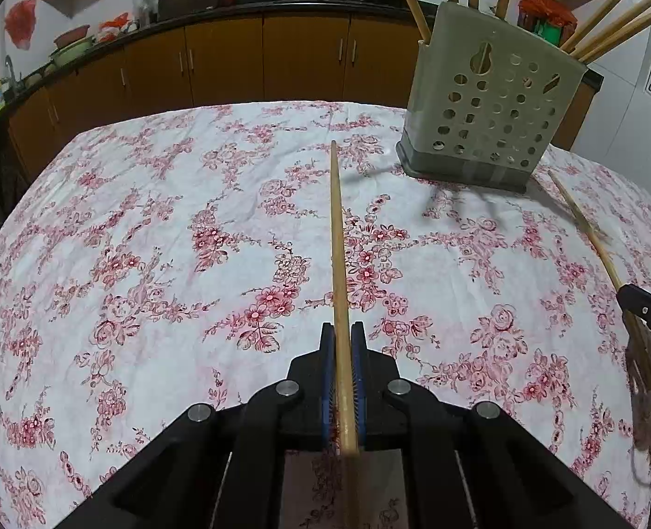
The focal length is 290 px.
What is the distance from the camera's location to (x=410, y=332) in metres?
0.133

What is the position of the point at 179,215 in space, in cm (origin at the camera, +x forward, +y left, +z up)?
(17.7, 10.1, 3.3)

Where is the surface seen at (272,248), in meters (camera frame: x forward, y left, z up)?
(0.163, 0.031, 0.009)

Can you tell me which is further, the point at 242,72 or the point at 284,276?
the point at 242,72

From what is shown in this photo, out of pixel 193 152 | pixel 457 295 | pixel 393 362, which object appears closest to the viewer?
pixel 393 362

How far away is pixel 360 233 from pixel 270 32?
1.269m

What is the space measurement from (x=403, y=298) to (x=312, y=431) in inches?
3.75

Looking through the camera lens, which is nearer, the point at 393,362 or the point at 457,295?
the point at 393,362

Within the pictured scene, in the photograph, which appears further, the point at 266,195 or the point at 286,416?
the point at 266,195

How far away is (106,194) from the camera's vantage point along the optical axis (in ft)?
0.635

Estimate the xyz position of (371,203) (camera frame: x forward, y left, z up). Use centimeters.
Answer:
(19.1, -3.2, 4.1)

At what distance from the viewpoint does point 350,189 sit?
0.657 feet

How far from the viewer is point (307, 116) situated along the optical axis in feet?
0.908

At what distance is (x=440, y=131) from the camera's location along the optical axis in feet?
0.613

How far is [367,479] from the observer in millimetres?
91

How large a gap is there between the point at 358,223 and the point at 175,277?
0.379 feet

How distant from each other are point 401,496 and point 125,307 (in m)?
0.166

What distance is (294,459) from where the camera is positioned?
0.096m

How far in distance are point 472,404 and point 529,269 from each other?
108mm

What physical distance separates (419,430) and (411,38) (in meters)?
1.411

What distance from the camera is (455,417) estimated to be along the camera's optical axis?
69mm

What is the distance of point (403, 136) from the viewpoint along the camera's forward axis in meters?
0.229

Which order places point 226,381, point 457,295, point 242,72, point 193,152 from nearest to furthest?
1. point 226,381
2. point 457,295
3. point 193,152
4. point 242,72
